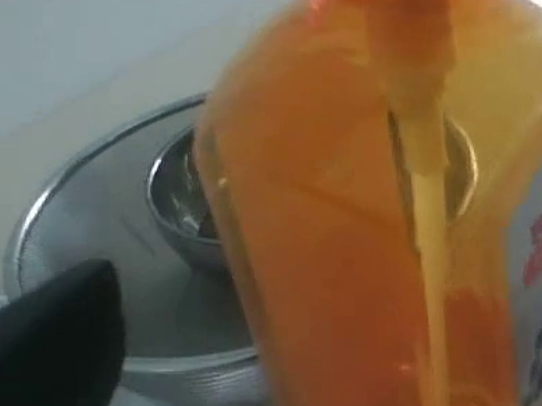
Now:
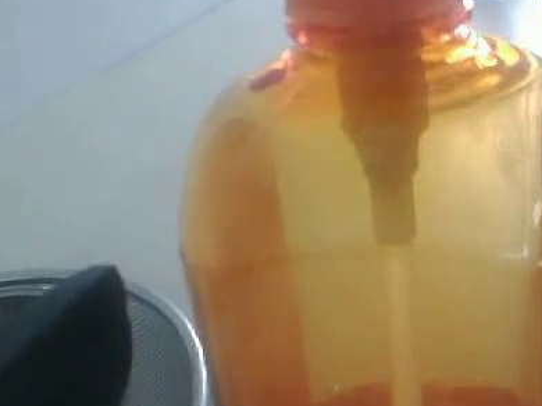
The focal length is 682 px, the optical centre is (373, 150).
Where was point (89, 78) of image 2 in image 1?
out of view
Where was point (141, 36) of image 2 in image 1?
out of view
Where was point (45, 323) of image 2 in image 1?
on the gripper
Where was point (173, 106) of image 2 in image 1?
out of view
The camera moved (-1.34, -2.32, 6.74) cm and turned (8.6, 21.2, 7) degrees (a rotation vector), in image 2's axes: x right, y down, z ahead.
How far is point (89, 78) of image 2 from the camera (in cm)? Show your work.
Same point in image 1: out of view, so can't triangulate
Estimated depth ≈ 78.2 cm
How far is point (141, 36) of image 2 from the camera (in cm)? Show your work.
Same point in image 1: out of view, so can't triangulate
Estimated depth ≈ 89.9 cm
